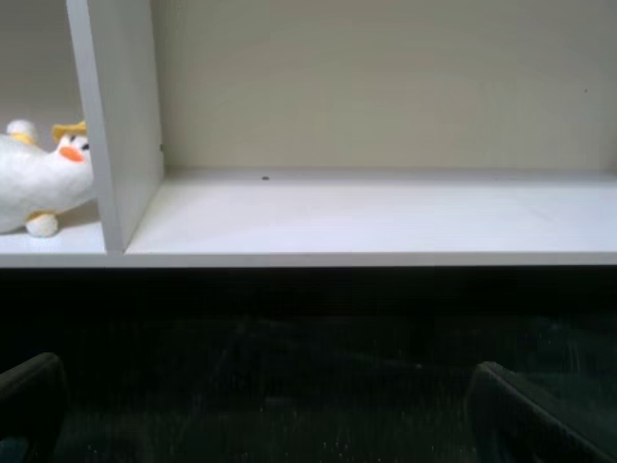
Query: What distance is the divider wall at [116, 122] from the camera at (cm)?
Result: 27.8cm.
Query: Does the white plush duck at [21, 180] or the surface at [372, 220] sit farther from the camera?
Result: The surface at [372, 220].
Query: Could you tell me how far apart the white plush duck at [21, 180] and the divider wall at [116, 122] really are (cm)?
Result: 8.7cm.
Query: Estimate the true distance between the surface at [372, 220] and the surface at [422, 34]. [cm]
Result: 20.9cm.
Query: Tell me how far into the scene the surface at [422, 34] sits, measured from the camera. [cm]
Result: 43.2cm.
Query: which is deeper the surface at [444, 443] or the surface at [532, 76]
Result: The surface at [532, 76].
